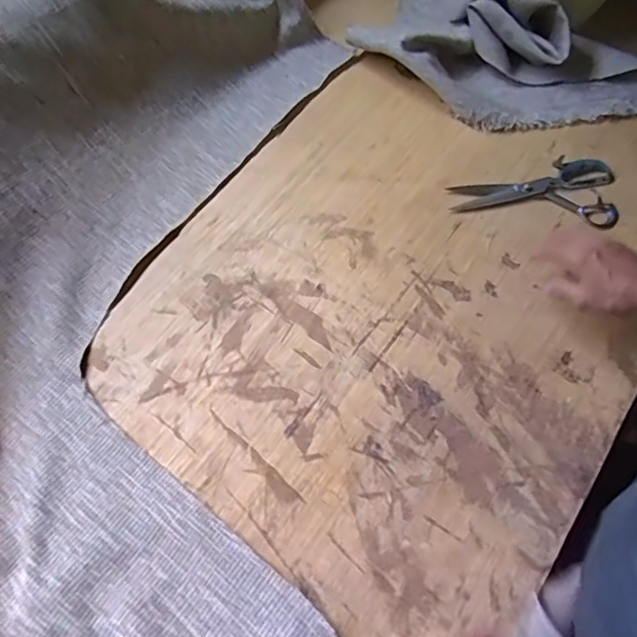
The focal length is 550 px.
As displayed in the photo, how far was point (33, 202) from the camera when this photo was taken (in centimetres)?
76.9

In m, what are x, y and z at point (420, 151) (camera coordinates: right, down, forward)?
(0.156, -0.256, 0.804)

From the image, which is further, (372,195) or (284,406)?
(372,195)

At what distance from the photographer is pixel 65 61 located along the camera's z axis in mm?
749

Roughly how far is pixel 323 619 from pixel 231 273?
420mm

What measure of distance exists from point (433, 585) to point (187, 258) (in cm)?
50.6

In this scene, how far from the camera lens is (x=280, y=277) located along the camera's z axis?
0.750m

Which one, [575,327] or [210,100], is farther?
[210,100]

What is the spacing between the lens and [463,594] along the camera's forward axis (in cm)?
59.9

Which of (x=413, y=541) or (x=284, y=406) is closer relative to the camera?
(x=413, y=541)

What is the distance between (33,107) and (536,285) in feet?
2.332

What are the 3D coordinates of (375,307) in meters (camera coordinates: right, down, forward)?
(0.077, -0.016, 0.724)

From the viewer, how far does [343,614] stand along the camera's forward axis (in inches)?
23.84

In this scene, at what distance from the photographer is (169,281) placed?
0.769 m

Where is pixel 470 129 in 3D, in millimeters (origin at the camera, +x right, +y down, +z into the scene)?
(237, -294, 808)

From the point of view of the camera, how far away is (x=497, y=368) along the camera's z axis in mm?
678

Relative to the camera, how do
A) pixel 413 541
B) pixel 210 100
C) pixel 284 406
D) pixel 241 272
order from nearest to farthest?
1. pixel 413 541
2. pixel 284 406
3. pixel 241 272
4. pixel 210 100

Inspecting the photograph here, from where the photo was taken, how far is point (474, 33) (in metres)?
0.815

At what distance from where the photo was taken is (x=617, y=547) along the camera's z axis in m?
0.434

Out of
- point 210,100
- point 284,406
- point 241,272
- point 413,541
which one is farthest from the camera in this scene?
point 210,100

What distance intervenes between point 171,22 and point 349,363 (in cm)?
56.5

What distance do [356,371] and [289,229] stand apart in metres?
0.228

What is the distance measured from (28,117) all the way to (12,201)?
11.3 centimetres
